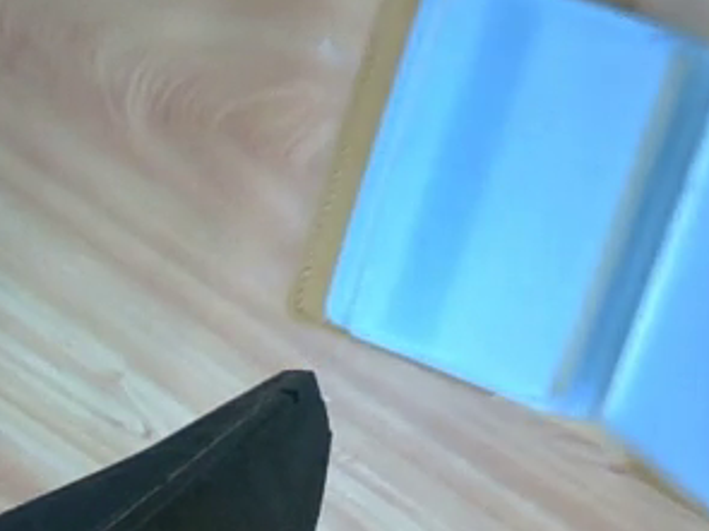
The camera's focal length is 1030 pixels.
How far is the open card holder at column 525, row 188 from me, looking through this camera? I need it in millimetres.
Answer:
239 mm
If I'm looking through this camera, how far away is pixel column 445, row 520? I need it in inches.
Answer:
10.7 in
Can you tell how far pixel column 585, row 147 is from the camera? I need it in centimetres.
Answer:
23.2 cm
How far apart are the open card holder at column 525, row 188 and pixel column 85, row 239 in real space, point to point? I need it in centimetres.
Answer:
13.0 cm
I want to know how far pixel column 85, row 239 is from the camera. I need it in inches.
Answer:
12.0 in
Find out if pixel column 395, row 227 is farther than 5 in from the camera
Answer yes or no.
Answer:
yes
